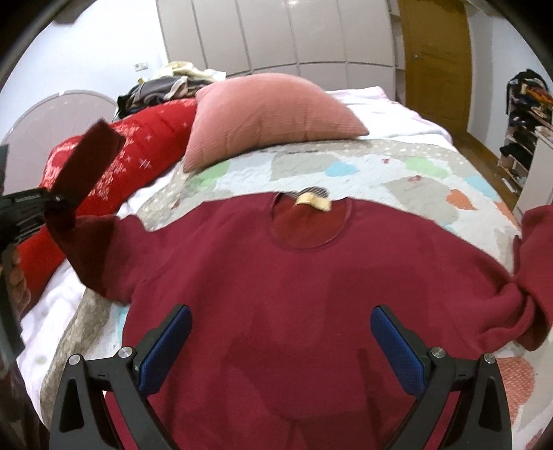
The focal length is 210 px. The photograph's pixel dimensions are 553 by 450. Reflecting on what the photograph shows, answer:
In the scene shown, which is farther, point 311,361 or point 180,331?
point 311,361

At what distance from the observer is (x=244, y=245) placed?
24.6 centimetres

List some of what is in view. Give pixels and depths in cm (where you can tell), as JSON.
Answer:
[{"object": "pink corduroy pillow", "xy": [273, 114], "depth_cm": 38.1}, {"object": "dark red sweater", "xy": [311, 294], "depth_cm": 19.3}, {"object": "sleeve", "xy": [86, 165]}, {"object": "wooden door", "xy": [435, 62]}, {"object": "quilted bed", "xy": [380, 169], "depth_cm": 33.2}, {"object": "red floral bolster", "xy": [138, 152], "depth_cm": 42.2}]

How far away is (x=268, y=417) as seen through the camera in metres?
0.12

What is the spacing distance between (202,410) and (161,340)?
0.11 m

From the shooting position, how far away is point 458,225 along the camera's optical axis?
0.702 feet

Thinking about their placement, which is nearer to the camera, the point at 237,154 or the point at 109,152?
the point at 109,152

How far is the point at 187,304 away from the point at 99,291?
0.16 meters

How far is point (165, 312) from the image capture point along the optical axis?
0.19 metres

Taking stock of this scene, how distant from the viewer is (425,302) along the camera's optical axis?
15.8 centimetres

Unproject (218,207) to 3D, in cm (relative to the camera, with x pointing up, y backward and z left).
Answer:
(5.7, -30.4, 8.6)

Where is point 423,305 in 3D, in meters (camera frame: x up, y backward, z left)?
(-0.054, -0.157, -0.135)

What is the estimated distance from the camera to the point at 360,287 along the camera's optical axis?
7.38 inches

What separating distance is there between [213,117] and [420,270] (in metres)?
0.46

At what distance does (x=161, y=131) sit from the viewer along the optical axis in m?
0.47

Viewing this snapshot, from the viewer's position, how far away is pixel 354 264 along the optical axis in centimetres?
20.6

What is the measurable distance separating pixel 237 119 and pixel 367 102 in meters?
0.70

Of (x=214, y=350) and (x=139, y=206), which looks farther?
(x=139, y=206)
